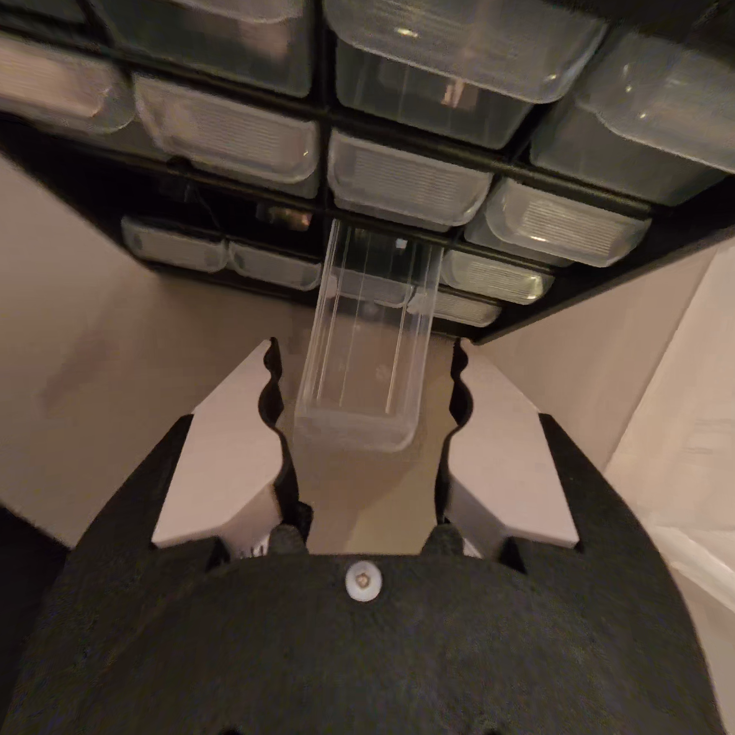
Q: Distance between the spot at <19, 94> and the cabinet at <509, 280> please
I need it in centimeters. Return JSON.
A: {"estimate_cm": 19.3}
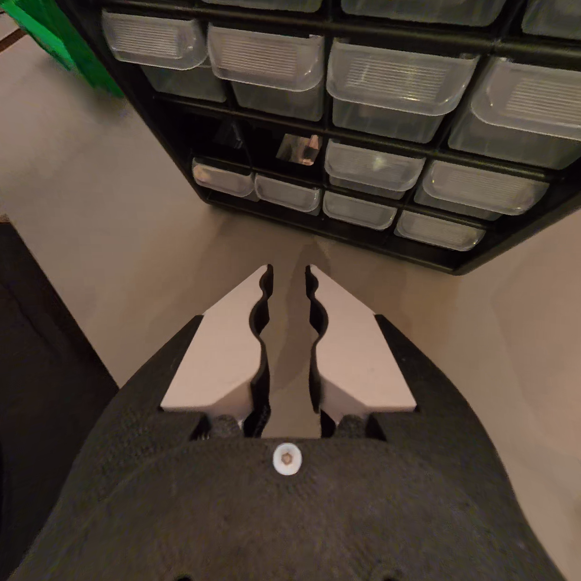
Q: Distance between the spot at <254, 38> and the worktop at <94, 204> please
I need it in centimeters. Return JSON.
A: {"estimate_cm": 28.0}
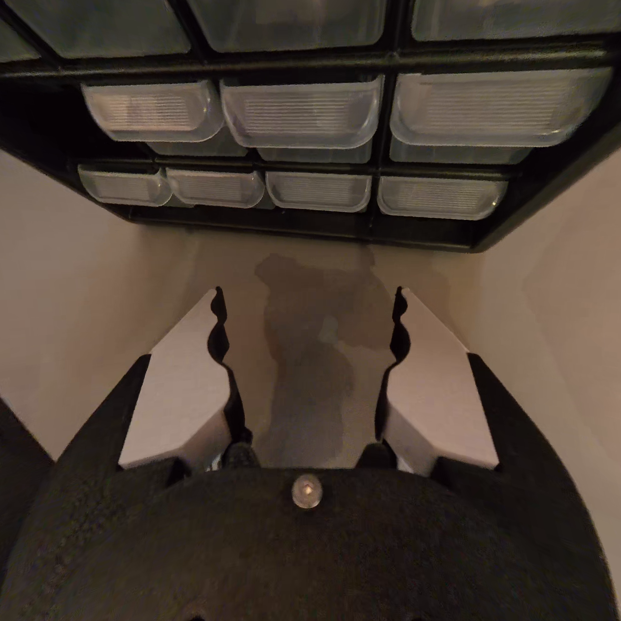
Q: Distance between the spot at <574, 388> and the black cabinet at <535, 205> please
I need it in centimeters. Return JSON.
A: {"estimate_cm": 11.6}
